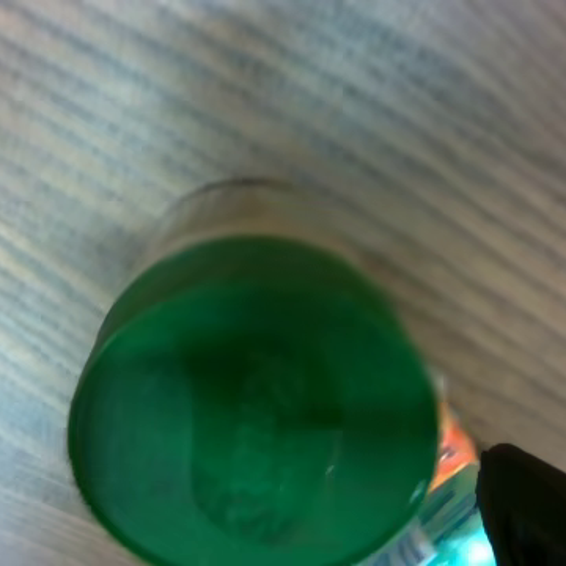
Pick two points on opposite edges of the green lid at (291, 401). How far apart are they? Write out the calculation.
Actual span ≈ 5.7 cm
Opposite edges: (74, 401), (434, 401)
Span in pixels = 434 − 74 = 360 px
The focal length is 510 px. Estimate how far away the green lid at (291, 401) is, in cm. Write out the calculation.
Depth = focal length × actual span / span in pixels = 510 × 5.7 / 360 = 8.1 cm
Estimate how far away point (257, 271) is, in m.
0.078
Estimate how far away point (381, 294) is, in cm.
16.3
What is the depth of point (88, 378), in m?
0.079
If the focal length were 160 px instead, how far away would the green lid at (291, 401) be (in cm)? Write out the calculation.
Depth = focal length × actual span / span in pixels = 160 × 5.7 / 360 = 2.5 cm
